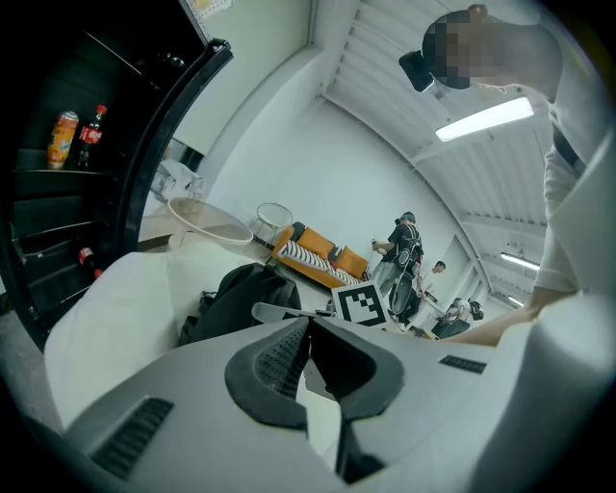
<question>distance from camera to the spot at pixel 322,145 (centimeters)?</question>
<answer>Its depth is about 209.2 centimeters.</answer>
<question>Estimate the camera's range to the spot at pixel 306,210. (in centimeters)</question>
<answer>Somewhere near 230.0 centimeters.</answer>
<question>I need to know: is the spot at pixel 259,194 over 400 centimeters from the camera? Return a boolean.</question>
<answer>false</answer>
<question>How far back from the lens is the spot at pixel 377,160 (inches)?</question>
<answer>Somewhere near 86.6 inches.</answer>
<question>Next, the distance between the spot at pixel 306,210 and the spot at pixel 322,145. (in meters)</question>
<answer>Roughly 1.109 meters in a straight line.</answer>
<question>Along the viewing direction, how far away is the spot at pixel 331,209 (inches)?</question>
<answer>Its depth is about 91.8 inches.</answer>
